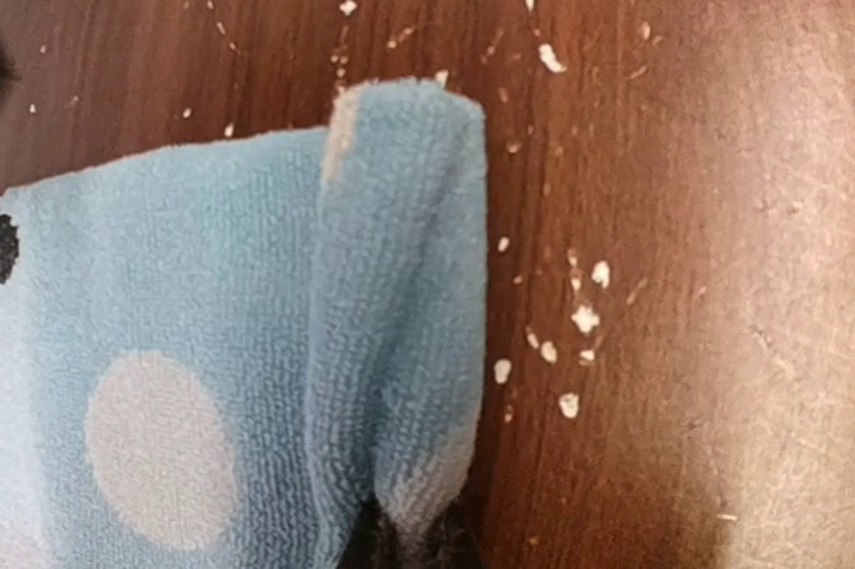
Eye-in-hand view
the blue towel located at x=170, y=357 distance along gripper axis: 1.0 in.
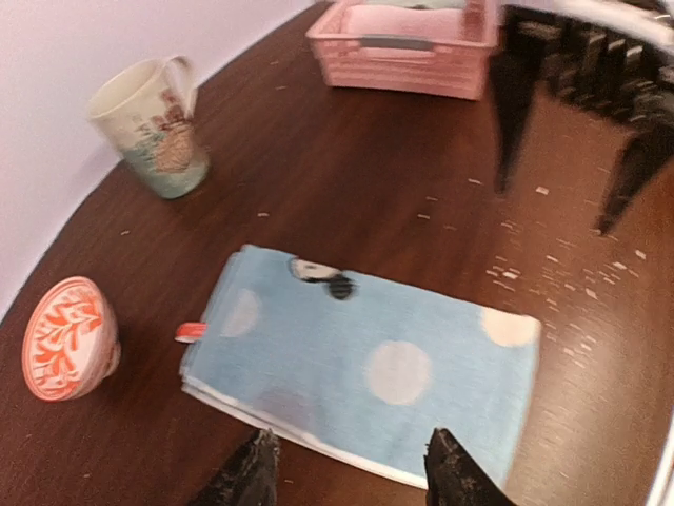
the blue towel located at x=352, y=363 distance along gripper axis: 5.0 in.
